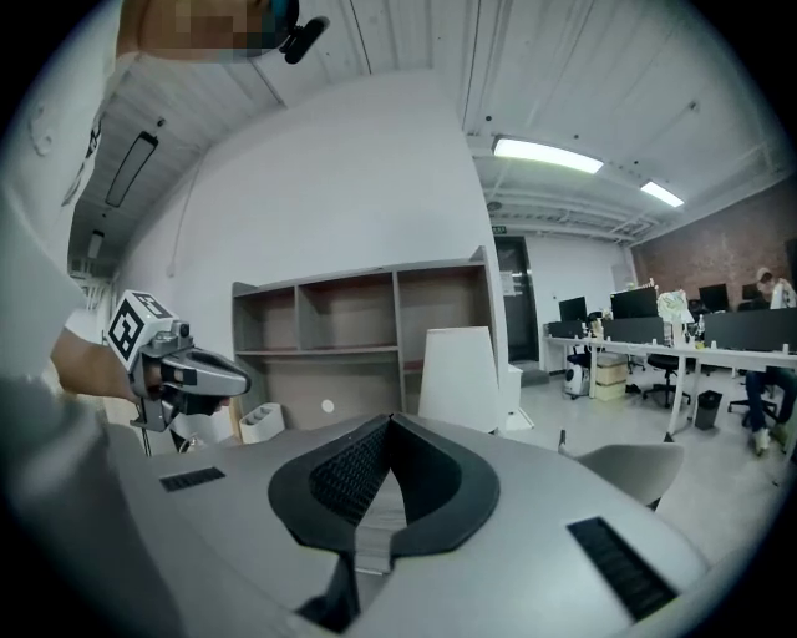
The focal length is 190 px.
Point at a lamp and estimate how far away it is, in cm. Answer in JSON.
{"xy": [463, 379], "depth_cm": 28.2}
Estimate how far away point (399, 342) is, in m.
0.495
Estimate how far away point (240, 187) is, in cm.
76.0
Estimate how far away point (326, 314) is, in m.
0.667
